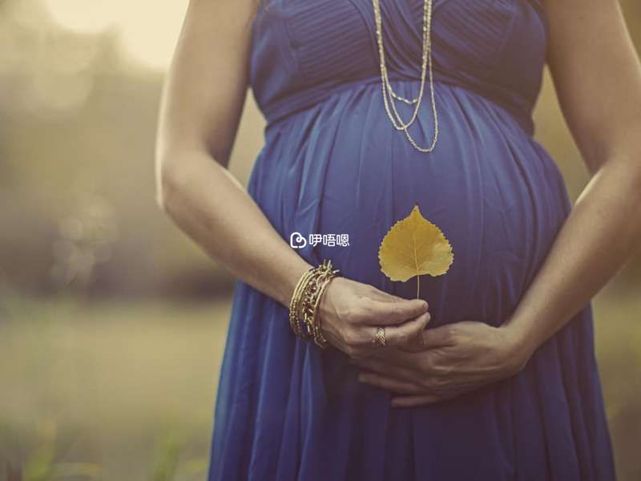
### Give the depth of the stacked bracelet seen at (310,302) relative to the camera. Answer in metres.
About 1.06 metres

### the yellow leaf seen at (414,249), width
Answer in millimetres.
About 66 millimetres

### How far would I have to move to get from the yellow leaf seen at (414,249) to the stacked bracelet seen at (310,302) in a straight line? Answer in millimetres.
About 107 millimetres

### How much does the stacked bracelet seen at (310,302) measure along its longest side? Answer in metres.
About 0.07 metres

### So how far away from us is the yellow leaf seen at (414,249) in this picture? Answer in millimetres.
About 1063 millimetres

